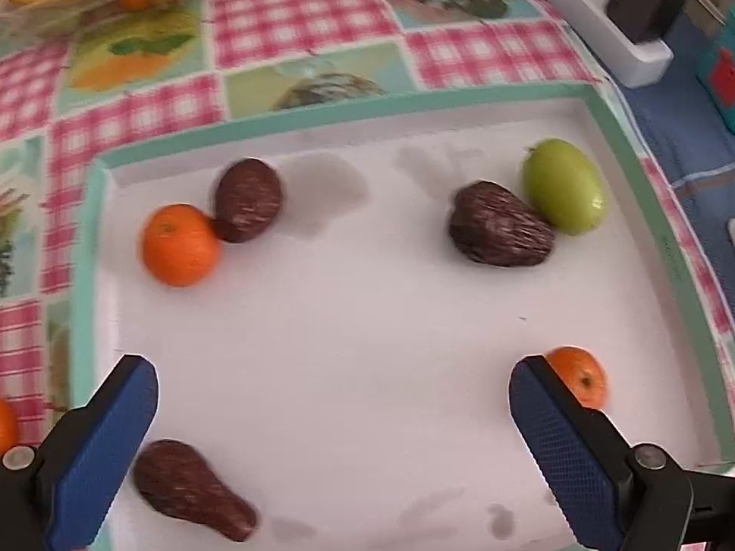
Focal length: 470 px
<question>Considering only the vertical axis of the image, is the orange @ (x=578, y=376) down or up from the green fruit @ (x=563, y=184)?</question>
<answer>down</answer>
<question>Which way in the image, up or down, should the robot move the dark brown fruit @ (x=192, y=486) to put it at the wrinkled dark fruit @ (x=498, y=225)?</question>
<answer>up</answer>
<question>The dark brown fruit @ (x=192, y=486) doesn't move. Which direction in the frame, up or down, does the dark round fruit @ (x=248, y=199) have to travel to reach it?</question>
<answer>down</answer>
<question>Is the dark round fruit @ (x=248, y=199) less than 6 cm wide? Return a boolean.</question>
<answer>true</answer>
